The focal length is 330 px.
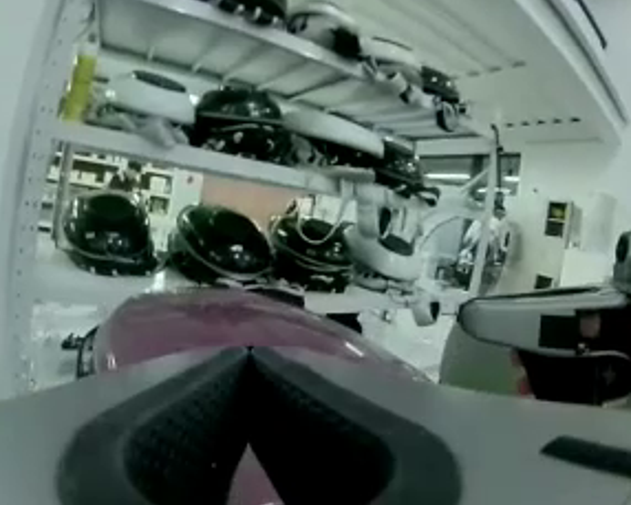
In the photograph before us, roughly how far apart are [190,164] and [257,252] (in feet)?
1.315

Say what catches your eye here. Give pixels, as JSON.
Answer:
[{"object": "purple lid", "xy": [197, 325]}]

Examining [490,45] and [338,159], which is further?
[490,45]

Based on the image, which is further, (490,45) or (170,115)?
(490,45)

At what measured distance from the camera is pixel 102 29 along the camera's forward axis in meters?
0.858

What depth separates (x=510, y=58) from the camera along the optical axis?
2.551 meters

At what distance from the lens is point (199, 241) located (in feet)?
3.502

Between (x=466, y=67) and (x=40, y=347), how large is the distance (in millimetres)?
3818

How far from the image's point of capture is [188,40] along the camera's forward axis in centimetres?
94.0

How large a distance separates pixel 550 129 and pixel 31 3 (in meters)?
5.214

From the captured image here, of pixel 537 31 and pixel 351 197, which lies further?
pixel 537 31

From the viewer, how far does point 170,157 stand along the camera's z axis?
2.593ft

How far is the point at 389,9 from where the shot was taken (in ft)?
6.974

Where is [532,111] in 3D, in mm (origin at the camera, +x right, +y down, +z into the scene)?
(2749, -1587, 3663)

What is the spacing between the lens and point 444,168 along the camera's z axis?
5566 millimetres

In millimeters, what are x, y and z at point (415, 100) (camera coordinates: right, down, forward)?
(400, -559, 1186)

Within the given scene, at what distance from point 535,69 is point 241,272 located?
10.483 ft

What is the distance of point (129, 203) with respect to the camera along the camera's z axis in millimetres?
996
